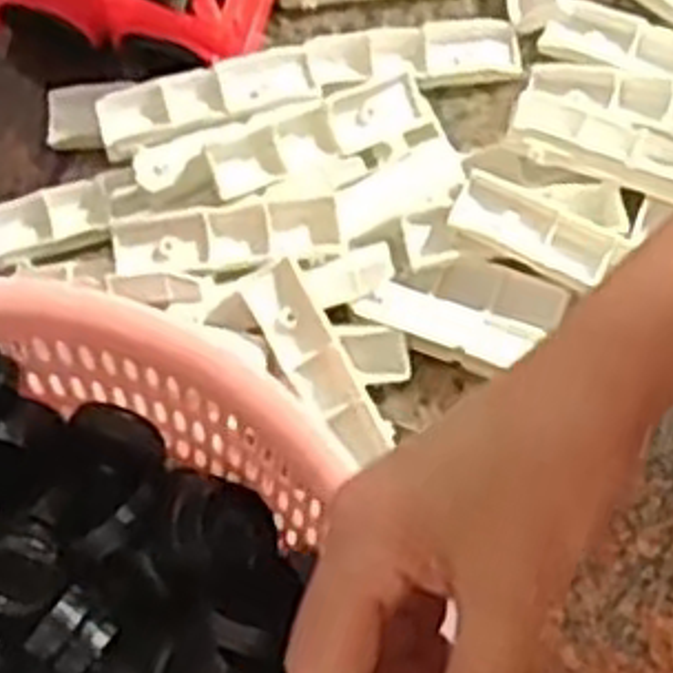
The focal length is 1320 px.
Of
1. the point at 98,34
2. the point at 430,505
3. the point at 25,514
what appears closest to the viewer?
the point at 430,505

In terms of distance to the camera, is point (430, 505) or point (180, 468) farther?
point (180, 468)

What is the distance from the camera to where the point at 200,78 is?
0.697 metres

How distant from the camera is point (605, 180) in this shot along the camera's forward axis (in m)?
0.665

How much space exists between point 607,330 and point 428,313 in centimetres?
31.2

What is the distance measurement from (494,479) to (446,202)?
34.6 cm

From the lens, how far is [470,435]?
0.335 m

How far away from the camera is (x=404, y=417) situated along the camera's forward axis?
2.177 feet

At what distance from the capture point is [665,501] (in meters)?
0.642

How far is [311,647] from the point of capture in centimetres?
33.4

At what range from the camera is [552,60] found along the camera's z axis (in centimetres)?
71.2

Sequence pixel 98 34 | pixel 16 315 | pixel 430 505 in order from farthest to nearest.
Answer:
pixel 98 34
pixel 16 315
pixel 430 505

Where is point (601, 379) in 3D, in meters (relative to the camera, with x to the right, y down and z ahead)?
(0.068, 0.011, 0.338)

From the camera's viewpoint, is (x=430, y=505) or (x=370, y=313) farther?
(x=370, y=313)

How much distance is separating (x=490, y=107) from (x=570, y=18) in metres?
0.062

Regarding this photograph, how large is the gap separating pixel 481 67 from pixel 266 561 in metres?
0.293

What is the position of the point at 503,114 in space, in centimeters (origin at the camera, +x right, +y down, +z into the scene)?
(9.2, -12.1, 72.3)

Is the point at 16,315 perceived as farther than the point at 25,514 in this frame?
No

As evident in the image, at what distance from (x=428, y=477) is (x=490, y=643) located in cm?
4.6

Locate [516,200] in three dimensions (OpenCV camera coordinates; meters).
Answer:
(0.089, -0.067, 0.649)

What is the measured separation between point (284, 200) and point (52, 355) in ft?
0.472

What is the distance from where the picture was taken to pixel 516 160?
2.187 ft

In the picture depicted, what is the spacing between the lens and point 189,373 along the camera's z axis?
1.808 feet
